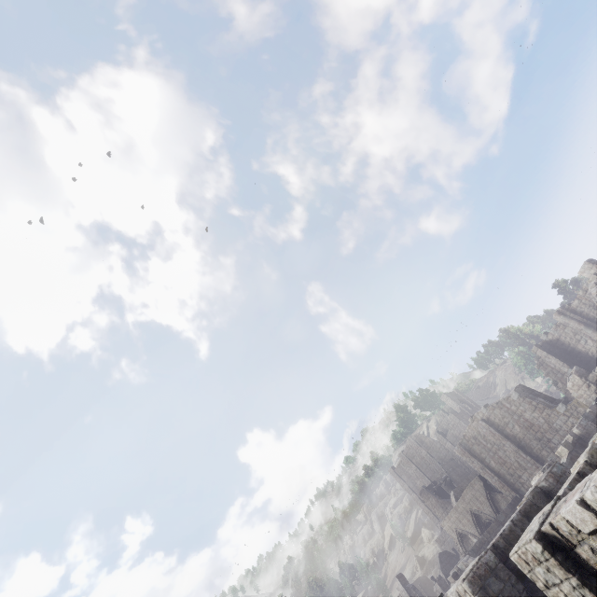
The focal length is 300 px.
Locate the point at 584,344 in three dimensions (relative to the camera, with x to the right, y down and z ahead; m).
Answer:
(27.34, 4.42, 28.55)

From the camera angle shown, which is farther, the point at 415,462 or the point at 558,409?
the point at 415,462

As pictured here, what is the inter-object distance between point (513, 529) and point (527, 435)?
21.9 metres

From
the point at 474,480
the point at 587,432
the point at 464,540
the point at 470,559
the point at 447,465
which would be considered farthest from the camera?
the point at 447,465

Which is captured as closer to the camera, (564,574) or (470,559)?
(564,574)

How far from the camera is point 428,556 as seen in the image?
240 feet

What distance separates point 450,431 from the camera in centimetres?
5503

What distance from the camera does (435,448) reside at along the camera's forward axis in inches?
2248

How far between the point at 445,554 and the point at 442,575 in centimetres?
291

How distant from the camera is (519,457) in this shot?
26797 mm

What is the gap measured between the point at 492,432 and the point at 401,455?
129 feet

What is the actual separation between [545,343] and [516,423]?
33.1 ft

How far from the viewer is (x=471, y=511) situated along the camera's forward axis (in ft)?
108

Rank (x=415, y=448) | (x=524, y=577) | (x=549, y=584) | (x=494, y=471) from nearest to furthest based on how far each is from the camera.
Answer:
(x=549, y=584) < (x=524, y=577) < (x=494, y=471) < (x=415, y=448)

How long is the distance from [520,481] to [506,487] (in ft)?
5.31

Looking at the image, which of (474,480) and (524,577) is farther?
(474,480)

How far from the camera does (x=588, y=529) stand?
5.04 meters

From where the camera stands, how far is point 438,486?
48188 millimetres

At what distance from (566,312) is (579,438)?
1602cm

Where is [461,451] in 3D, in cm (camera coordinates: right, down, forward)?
(1748, 1638, 3206)

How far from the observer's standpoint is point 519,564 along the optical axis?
6.38 metres

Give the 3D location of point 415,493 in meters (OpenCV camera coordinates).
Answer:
(23.41, 39.08, 59.69)

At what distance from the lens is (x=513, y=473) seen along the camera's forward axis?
2816 cm
